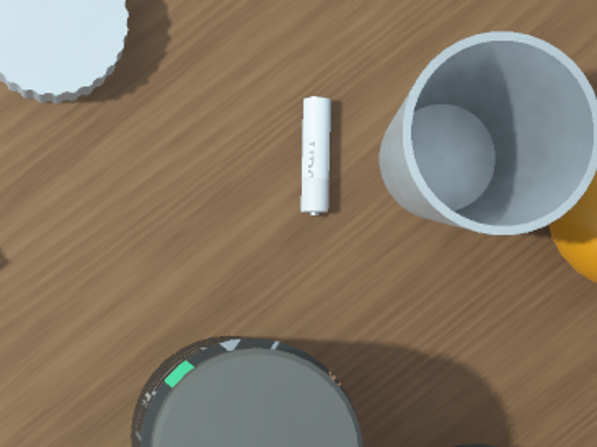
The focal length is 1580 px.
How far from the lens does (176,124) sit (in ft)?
2.029

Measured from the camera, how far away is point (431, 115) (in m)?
0.630

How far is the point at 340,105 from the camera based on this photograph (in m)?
0.628

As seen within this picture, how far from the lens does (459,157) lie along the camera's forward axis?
2.068ft

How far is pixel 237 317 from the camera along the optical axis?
0.618 m

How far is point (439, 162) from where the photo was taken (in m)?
0.629

